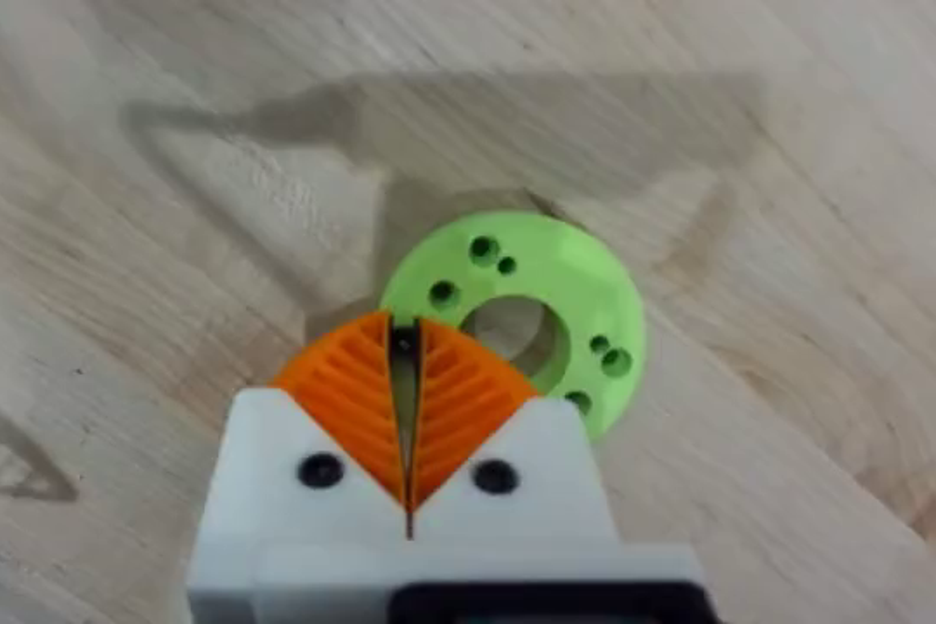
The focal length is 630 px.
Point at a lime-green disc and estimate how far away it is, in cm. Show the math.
Position in the image: (498, 253)
Edge pixels: (428, 237), (642, 368)
Size in the image = √((642 - 428)² + (368 - 237)²) = 251 px
Real size ≈ 8.2 cm
Depth = focal length · real size / size in the image = 630 · 8.2 / 251 = 20.6 cm
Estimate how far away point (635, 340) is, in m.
0.204
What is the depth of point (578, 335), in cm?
20.3
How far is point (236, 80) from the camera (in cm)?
20.4
